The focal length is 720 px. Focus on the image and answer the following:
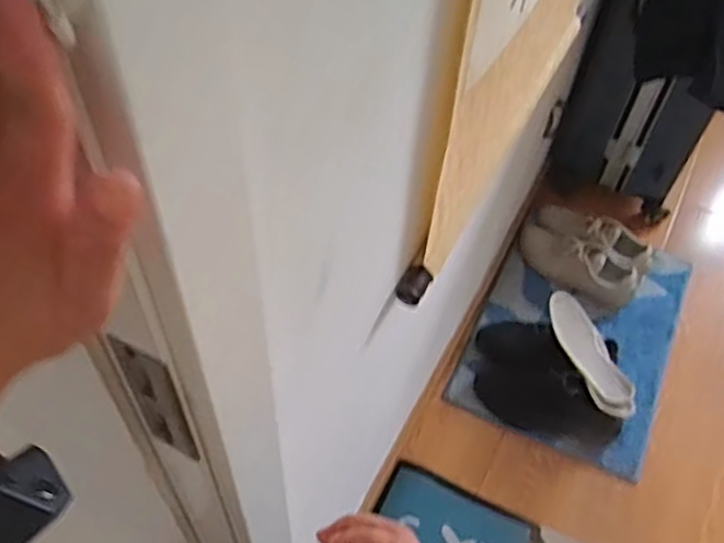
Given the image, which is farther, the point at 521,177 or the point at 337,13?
the point at 521,177

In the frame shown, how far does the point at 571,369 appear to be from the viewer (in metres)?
1.452

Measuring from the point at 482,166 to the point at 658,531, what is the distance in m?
0.939

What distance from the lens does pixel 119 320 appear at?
363 millimetres

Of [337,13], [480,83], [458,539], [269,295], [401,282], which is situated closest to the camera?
[337,13]

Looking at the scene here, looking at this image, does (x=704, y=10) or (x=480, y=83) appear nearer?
(x=480, y=83)

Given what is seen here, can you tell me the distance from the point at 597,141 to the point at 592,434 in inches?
25.26

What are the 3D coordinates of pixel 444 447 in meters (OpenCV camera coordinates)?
(0.170, 0.364, 1.499)

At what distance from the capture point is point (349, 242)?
1.922 ft

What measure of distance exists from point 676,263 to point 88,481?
4.676 feet

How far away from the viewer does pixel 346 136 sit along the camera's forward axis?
1.568ft

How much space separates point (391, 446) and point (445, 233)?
0.631 m

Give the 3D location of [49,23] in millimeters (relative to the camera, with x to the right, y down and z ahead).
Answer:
(-85, -67, 192)

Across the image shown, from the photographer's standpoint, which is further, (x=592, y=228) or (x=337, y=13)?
(x=592, y=228)

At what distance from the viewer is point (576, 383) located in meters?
1.440

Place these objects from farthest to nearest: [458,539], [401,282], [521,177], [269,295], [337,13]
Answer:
1. [521,177]
2. [458,539]
3. [401,282]
4. [269,295]
5. [337,13]

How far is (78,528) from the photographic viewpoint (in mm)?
1232

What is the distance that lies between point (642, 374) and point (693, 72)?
63.9 centimetres

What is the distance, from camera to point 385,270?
0.730 metres

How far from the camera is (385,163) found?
0.588m

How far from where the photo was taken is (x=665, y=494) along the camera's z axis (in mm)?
1450

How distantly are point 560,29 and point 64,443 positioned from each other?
103.1 centimetres

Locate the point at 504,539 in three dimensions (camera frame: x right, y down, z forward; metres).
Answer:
(0.264, 0.498, 1.348)
